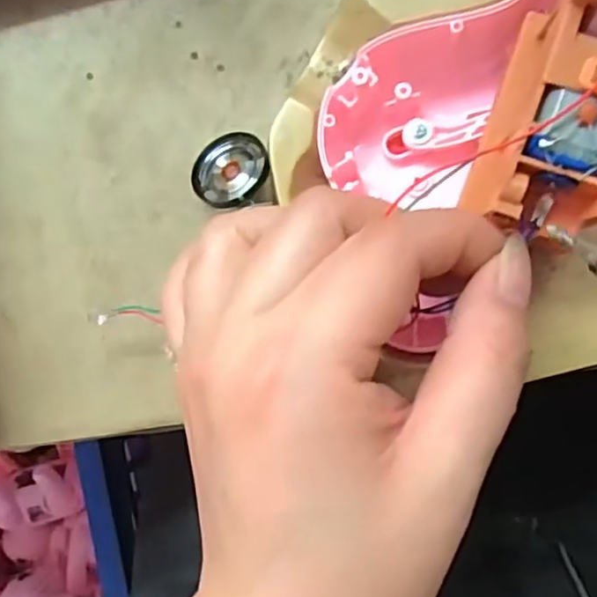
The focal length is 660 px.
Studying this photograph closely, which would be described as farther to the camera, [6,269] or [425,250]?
[6,269]

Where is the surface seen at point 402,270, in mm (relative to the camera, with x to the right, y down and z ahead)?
(22, -6, 137)

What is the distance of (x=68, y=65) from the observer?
239mm

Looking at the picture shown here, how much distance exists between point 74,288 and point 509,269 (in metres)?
0.154

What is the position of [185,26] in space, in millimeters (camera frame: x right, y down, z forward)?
(-41, -98, 237)

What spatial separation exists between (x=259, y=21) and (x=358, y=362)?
154 millimetres

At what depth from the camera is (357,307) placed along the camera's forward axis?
133 millimetres

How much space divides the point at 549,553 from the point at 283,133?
19.8cm

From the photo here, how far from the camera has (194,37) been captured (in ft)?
0.776

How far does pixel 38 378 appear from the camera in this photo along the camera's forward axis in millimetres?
239

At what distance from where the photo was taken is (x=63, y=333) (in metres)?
0.236

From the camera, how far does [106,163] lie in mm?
238

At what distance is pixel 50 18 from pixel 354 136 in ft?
0.424

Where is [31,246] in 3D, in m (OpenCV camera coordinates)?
(-0.097, -0.019, 0.238)

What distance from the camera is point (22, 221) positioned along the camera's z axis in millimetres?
239

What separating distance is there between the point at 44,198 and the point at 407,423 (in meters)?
0.165

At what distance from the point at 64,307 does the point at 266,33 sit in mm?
122

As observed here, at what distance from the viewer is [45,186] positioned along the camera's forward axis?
24.0 centimetres

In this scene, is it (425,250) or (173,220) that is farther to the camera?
(173,220)

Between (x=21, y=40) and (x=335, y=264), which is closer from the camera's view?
(x=335, y=264)

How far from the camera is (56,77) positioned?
239 mm
